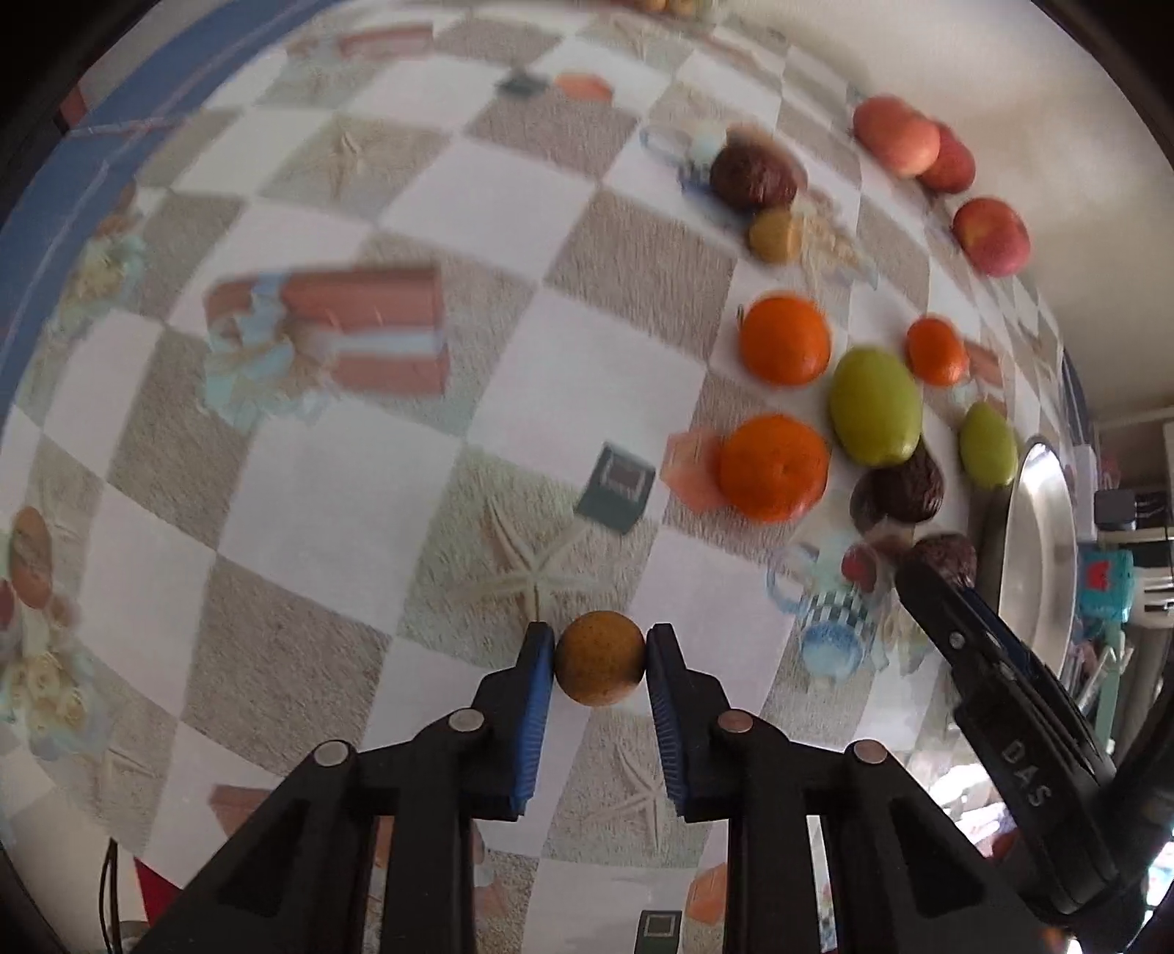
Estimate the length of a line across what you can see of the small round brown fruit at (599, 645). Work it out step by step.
True size ≈ 2.6 cm
Endpoints: (599, 610), (599, 707)
Apparent size = 707 - 610 = 97 px
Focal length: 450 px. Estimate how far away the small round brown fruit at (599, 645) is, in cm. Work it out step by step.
Distance from the camera = focal length * true size / apparent size = 450 * 2.6 / 97 = 12.1 cm
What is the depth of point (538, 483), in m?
0.134
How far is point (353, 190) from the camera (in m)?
0.119
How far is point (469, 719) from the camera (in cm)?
7.4
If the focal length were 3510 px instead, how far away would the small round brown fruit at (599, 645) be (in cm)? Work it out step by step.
Distance from the camera = focal length * true size / apparent size = 3510 * 2.6 / 97 = 94.1 cm
